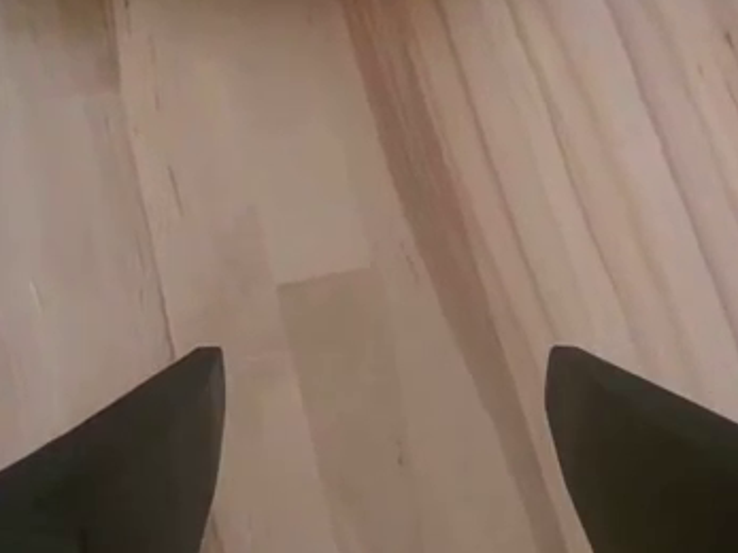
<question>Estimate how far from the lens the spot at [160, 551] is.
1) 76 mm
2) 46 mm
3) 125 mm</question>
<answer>1</answer>
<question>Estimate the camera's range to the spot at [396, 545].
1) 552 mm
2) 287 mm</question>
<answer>2</answer>
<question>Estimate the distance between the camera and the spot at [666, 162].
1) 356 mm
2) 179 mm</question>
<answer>1</answer>
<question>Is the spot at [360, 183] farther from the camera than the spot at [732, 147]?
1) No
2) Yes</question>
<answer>1</answer>
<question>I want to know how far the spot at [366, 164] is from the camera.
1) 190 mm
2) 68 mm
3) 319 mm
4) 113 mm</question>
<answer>3</answer>
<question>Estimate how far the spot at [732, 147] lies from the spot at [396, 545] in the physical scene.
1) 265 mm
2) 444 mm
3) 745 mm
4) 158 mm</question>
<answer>1</answer>
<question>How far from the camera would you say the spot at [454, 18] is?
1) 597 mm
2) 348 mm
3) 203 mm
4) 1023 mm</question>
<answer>2</answer>
